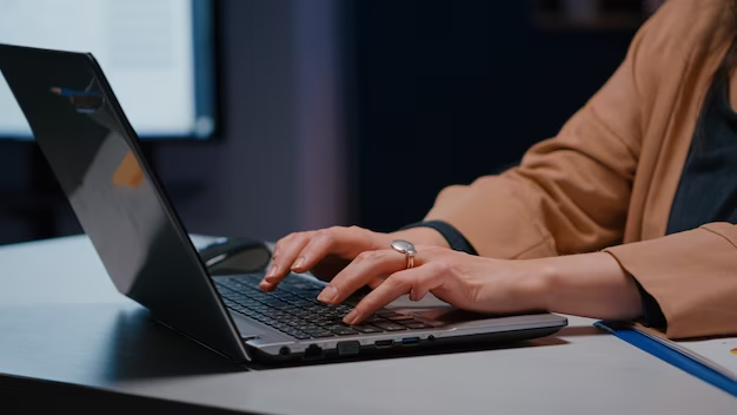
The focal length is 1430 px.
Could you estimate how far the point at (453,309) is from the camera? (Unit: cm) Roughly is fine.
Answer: 118 centimeters
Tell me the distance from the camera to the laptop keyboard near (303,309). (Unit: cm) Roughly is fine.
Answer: 115 centimeters
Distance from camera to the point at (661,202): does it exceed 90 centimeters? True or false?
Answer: true
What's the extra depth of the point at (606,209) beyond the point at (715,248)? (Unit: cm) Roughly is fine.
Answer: 37 centimeters
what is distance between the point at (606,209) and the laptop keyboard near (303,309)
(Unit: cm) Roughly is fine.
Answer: 53 centimeters
